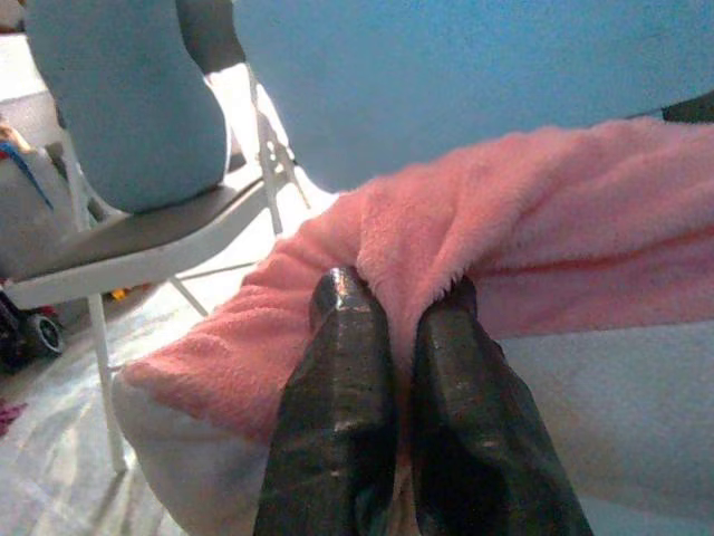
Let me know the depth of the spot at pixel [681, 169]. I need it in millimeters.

97 mm

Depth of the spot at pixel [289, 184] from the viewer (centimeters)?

76.7 cm

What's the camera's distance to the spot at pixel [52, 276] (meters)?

0.622 m

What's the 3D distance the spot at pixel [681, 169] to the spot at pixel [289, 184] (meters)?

0.707 m

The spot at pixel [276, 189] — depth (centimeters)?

72.4 cm

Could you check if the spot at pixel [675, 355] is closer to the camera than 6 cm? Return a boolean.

false

